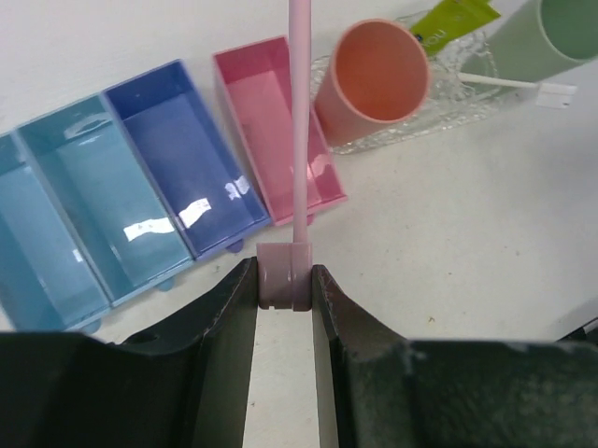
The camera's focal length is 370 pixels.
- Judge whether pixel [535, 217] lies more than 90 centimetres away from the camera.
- no
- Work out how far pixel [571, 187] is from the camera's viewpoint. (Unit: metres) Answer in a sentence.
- From where the picture was taken, pixel [571, 187] is about 0.493 metres away.
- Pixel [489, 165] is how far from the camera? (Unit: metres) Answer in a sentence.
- The estimated depth of pixel [489, 165] from the camera is 0.468 metres.
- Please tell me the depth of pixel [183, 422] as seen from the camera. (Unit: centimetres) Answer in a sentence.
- Seen from the camera, pixel [183, 422] lies at a depth of 6.2 centimetres.
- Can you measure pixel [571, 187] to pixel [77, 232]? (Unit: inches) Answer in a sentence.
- The straight-line distance between pixel [571, 187] and pixel [77, 232] is 23.2 inches.
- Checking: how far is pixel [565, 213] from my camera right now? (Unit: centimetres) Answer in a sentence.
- The distance between the lens and pixel [565, 213] is 49.0 centimetres.
